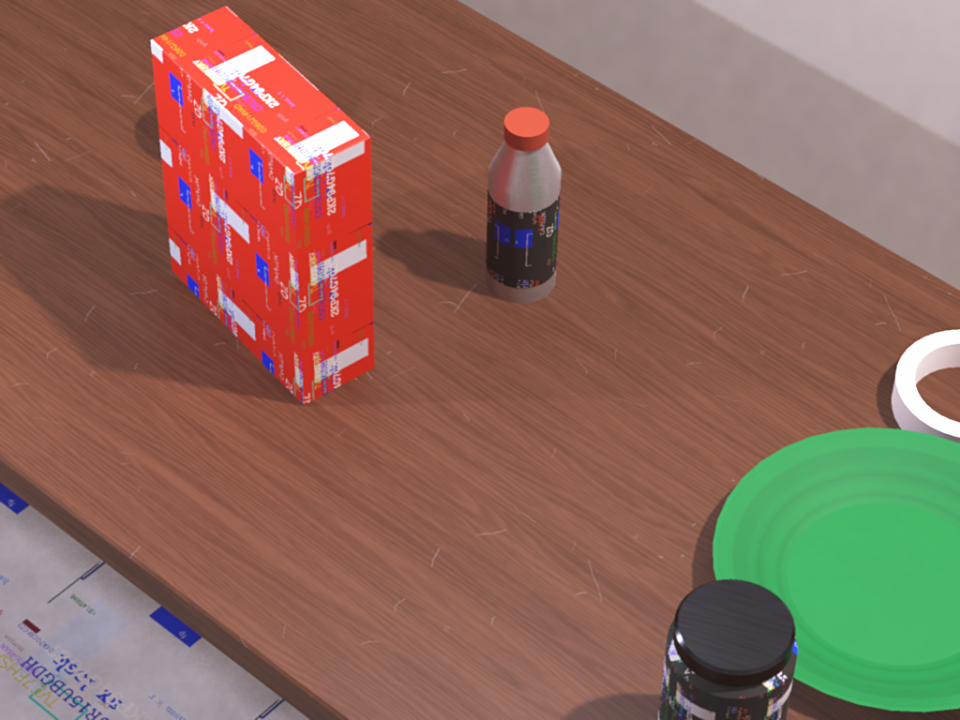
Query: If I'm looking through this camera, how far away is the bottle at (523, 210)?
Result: Close to 1.80 m.
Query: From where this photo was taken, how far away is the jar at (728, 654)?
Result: 1.50 m from the camera.
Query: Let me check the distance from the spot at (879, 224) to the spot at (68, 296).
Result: Estimated: 0.79 m.
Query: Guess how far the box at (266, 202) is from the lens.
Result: Roughly 1.69 m.
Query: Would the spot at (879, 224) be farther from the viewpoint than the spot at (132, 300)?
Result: yes
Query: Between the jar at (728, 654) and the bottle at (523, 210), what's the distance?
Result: About 0.42 m apart.
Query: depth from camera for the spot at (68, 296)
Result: It's 1.86 m away.
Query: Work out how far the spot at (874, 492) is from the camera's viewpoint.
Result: Maybe 1.74 m.
